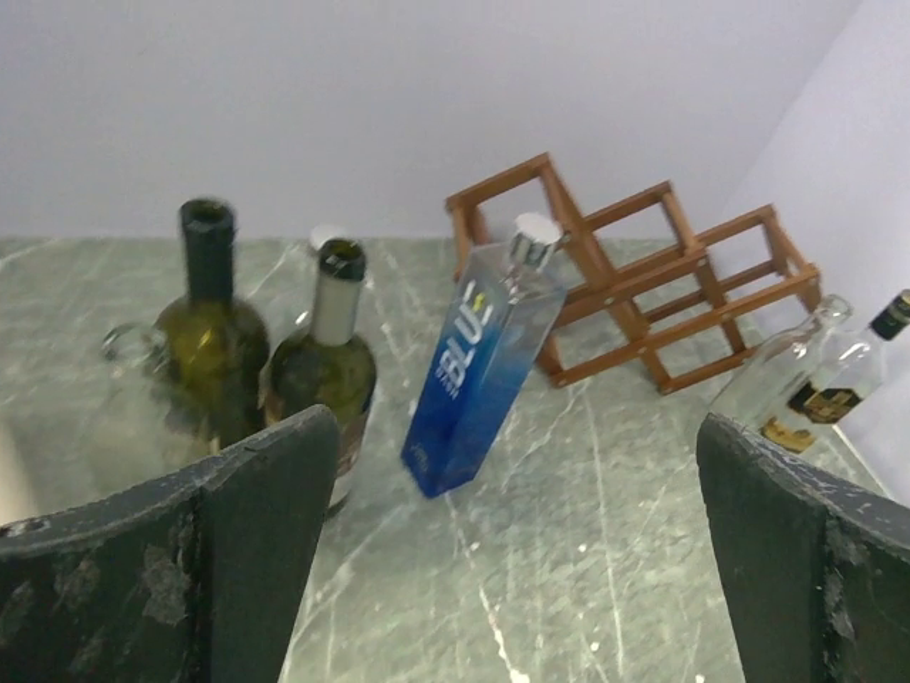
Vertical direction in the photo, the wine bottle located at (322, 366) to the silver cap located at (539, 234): up.
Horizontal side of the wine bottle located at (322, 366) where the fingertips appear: right
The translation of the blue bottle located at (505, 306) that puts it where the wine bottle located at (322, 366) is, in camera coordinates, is 121 mm left, 41 mm down and 19 mm back.
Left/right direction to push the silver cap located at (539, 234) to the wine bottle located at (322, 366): left.
